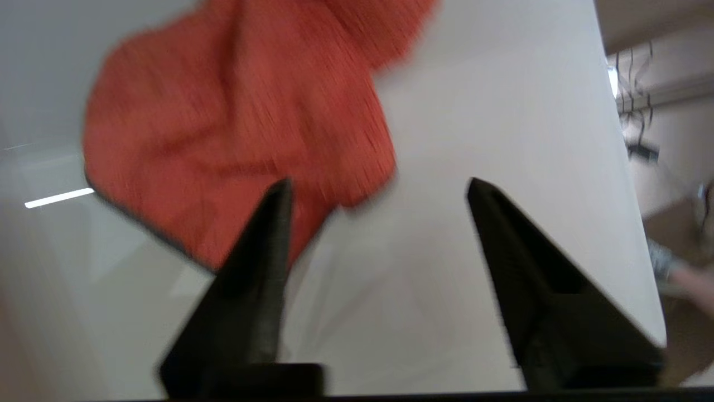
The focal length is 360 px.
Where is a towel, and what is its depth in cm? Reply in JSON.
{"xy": [239, 122], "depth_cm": 15.0}
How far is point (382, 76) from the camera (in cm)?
20.5
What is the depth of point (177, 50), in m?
0.14
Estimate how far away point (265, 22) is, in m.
0.15
